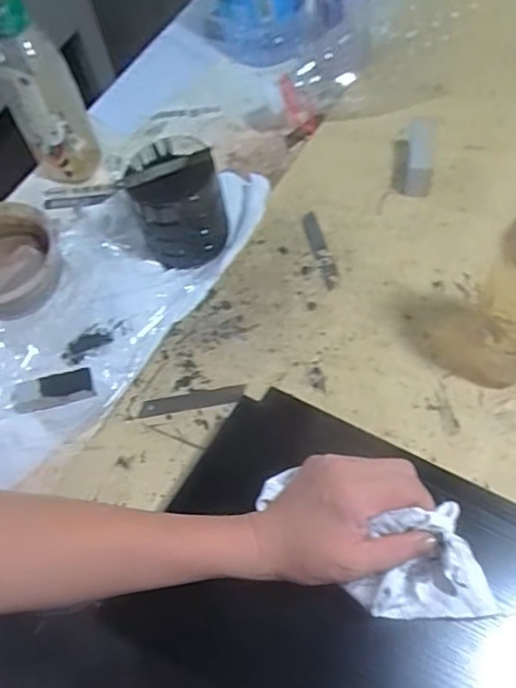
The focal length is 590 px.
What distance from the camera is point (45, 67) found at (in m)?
0.73

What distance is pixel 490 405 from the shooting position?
1.741ft

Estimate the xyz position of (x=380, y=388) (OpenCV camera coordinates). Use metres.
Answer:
(0.115, 0.048, 0.554)

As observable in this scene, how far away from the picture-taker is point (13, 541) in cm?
33.6

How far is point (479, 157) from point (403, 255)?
0.18 meters

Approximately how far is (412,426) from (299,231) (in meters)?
0.26

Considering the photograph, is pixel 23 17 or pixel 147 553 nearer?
pixel 147 553

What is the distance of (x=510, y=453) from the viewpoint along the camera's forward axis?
50.0cm

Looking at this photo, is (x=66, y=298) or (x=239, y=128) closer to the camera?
(x=66, y=298)

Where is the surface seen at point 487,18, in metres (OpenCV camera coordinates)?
(0.275, -0.360, 0.806)

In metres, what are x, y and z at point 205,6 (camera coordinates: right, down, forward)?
(-0.061, -0.414, 0.943)

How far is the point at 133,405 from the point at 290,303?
18.6cm

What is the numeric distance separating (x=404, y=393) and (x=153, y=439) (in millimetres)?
236

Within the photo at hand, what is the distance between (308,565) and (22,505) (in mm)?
179

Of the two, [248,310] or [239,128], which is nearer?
[248,310]

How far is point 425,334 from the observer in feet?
1.93

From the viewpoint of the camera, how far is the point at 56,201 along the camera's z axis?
786mm

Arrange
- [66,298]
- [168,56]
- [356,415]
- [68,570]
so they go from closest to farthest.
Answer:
[68,570] → [356,415] → [66,298] → [168,56]

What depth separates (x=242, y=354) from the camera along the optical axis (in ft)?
1.96

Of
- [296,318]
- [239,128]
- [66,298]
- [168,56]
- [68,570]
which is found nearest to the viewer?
[68,570]

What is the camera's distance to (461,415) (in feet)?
1.73

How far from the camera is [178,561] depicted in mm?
369

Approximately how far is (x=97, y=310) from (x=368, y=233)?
0.976ft
